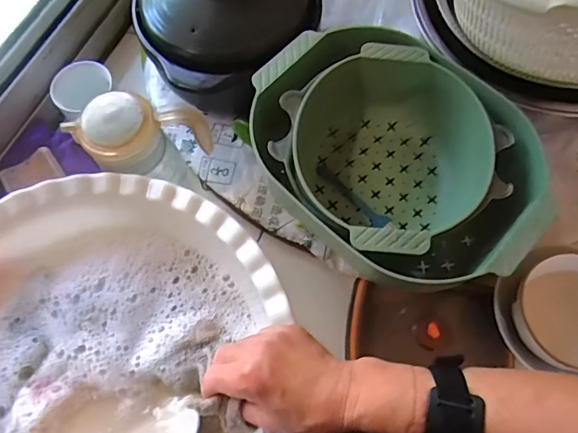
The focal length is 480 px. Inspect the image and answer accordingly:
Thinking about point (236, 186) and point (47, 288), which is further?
point (236, 186)

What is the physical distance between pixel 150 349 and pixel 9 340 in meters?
0.139

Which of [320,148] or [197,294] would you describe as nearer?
[197,294]

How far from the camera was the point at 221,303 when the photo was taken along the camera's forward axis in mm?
493

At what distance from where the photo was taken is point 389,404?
33.7cm

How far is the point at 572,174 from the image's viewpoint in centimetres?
61.0

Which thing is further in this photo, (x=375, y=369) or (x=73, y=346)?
(x=73, y=346)

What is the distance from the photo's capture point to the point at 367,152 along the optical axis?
556 mm

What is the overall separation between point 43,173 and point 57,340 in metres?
0.218

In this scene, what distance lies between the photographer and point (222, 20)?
56.0cm

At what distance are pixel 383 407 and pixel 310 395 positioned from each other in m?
0.052

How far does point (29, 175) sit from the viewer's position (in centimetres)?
58.4

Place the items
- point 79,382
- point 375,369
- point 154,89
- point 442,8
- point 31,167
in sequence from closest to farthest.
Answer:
point 375,369 < point 79,382 < point 442,8 < point 31,167 < point 154,89

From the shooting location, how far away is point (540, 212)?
0.430 metres

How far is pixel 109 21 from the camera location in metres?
0.685

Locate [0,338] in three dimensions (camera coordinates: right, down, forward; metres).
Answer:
(-0.282, 0.119, 0.472)

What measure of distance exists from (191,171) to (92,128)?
15.8 centimetres

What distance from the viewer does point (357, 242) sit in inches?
16.50

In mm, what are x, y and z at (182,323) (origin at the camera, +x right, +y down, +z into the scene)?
(-107, 108, 482)

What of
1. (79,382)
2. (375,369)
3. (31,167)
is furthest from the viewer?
(31,167)

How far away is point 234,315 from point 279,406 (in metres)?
0.153

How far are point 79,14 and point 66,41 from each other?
4.1 centimetres

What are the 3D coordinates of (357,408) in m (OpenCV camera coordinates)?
(0.049, 0.137, 0.342)
